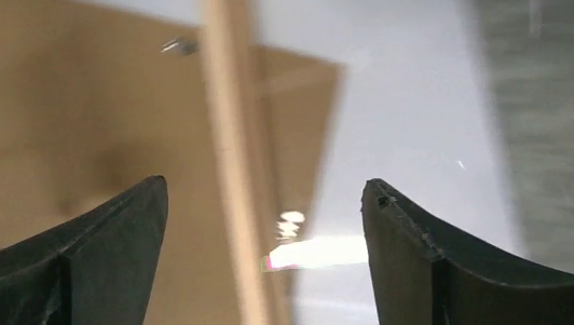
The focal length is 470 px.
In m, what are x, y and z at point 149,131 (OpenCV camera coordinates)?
(-0.091, -0.021, 0.309)

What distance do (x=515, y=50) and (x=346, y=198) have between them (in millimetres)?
114

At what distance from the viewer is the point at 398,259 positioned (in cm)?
10.4

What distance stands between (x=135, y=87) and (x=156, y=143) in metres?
0.039

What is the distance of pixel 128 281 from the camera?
0.115 metres

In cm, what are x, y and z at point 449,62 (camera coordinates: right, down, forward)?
(7.8, -4.8, 22.3)

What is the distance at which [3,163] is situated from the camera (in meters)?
0.384

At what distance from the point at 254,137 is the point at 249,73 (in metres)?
0.038

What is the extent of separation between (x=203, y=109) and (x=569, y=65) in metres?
0.195

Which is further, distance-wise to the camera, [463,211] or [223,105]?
[223,105]

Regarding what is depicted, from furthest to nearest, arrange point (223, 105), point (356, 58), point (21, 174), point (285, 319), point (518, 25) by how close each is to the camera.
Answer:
point (21, 174), point (285, 319), point (223, 105), point (356, 58), point (518, 25)

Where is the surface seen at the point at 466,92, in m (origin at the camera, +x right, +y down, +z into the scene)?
(0.086, -0.034, 0.224)

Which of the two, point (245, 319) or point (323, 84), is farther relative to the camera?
point (245, 319)

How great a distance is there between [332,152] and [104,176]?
176 millimetres

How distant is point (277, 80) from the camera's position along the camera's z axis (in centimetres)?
26.1

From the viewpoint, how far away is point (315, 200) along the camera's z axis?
273 mm

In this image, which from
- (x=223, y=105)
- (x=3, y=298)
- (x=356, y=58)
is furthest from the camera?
(x=223, y=105)

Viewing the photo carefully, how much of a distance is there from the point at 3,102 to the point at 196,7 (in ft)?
0.659

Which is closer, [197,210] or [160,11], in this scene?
[160,11]

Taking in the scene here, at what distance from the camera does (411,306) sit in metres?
0.095

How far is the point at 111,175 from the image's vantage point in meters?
0.334

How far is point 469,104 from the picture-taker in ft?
0.738

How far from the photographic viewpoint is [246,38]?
263 mm
